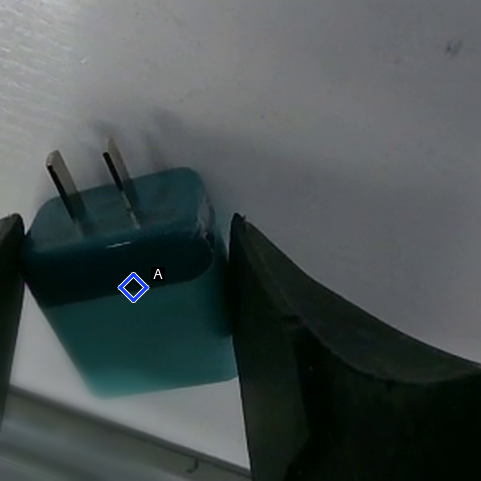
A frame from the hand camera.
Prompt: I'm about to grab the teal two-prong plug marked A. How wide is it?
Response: 43 mm

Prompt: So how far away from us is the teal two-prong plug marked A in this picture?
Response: 135 mm

